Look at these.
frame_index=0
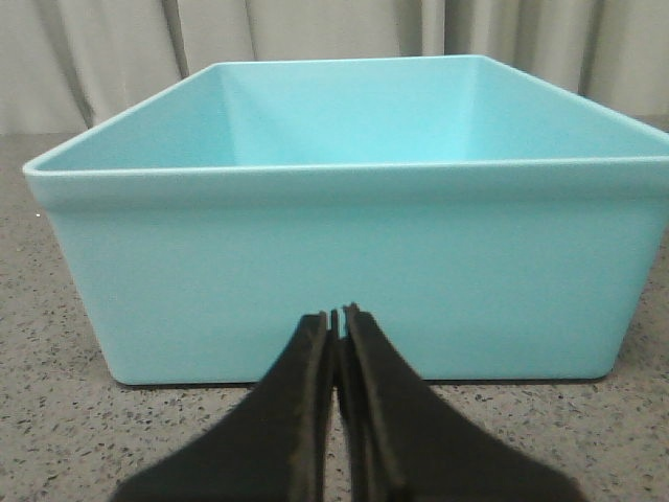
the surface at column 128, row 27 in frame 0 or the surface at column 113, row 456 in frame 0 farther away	The surface at column 128, row 27 in frame 0.
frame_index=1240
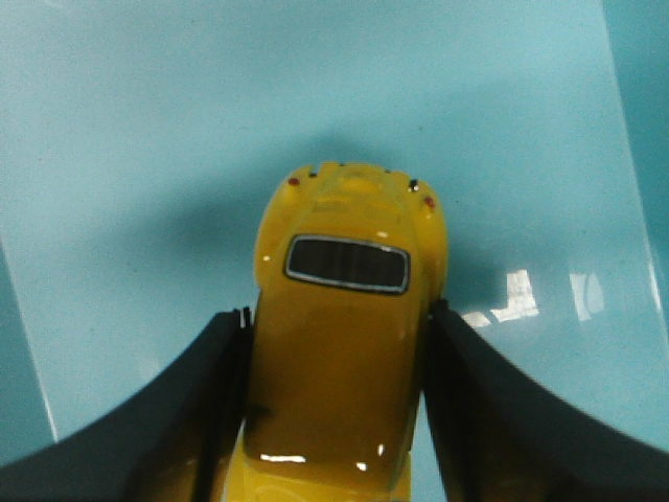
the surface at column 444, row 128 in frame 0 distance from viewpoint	473 mm.
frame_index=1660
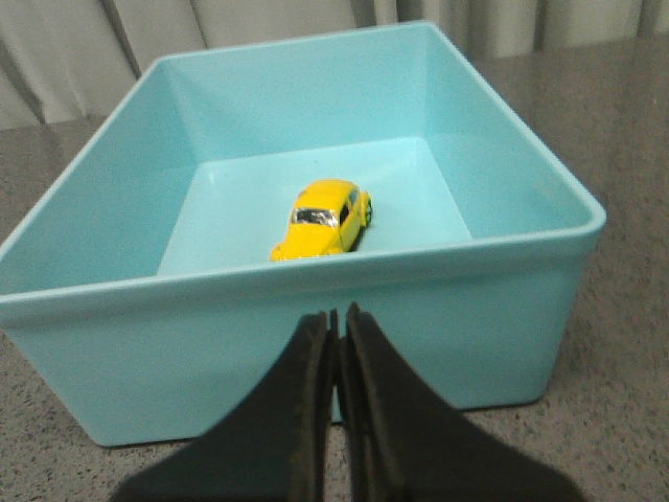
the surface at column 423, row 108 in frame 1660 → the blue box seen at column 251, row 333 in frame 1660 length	326 mm.
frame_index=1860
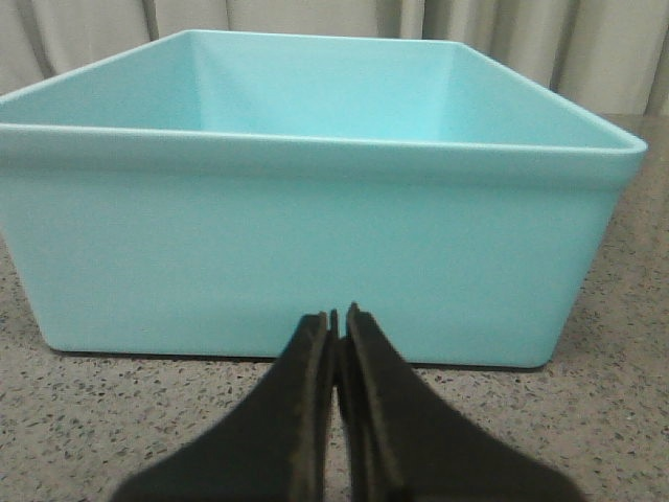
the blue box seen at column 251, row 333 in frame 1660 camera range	204 mm.
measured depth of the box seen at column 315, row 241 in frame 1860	189 mm.
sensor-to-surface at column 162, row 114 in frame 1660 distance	413 mm.
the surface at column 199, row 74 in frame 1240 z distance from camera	180 mm.
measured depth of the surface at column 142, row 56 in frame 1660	613 mm.
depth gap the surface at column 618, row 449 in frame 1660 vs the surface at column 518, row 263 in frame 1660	33 mm.
